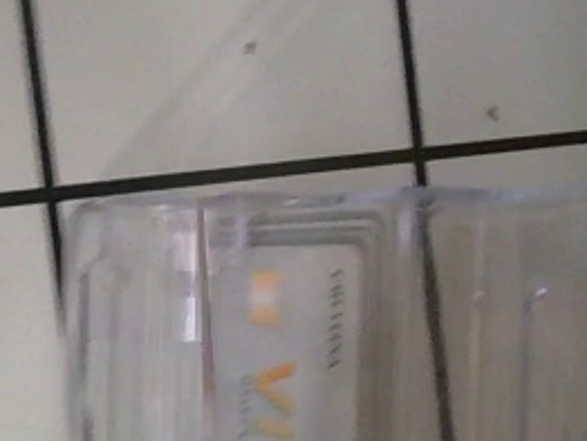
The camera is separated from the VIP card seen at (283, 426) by 228 mm.
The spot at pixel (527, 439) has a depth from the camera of 255 mm.
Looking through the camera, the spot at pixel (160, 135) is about 226 mm away.
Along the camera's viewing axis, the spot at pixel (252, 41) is 235 mm out.
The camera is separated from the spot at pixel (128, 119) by 224 mm.
